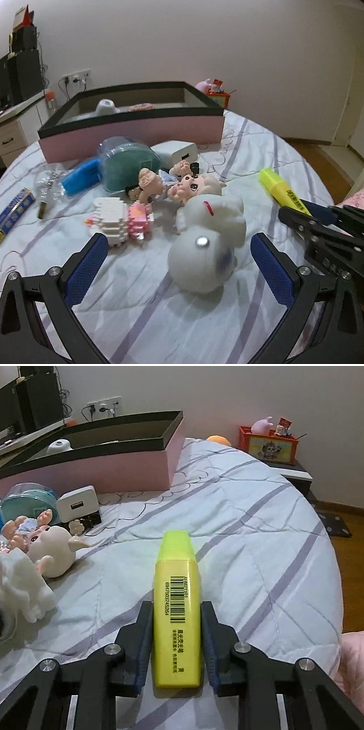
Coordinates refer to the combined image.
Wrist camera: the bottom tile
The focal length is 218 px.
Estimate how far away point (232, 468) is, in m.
0.256
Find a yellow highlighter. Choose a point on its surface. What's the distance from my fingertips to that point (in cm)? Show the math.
Where the fingertips would meet: pixel (177, 614), depth ≈ 12.9 cm
Yellow highlighter: pixel (177, 615), depth ≈ 10.4 cm
Ahead = object depth − fingertip depth = 10.4 − 12.9 = -2.5 cm
Right of the fingertips ≈ 0.0 cm
Down from the fingertips ≈ -0.6 cm
Distance = √(ahead² + right² + down²) = √((-2.5)² + 0.0² + (-0.6)²) = 2.6 cm
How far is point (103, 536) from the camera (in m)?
0.177
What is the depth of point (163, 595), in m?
0.111
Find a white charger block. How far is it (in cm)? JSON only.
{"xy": [77, 503], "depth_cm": 18.3}
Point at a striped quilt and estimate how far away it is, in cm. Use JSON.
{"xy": [250, 538], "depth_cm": 16.0}
